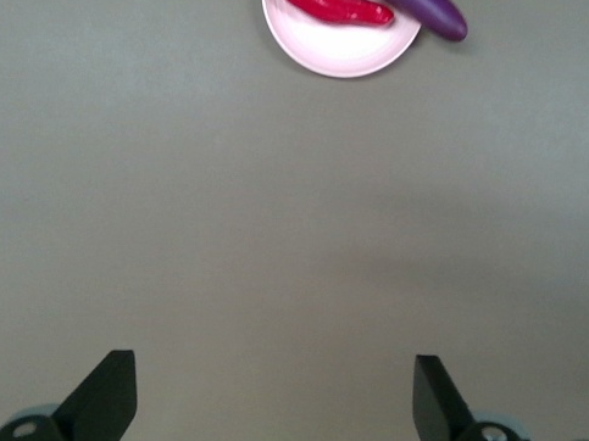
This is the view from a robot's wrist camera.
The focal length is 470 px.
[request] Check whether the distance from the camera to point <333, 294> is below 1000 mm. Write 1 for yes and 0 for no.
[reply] 1
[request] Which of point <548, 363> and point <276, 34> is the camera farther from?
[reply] Point <548, 363>
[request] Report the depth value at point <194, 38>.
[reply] 582 mm
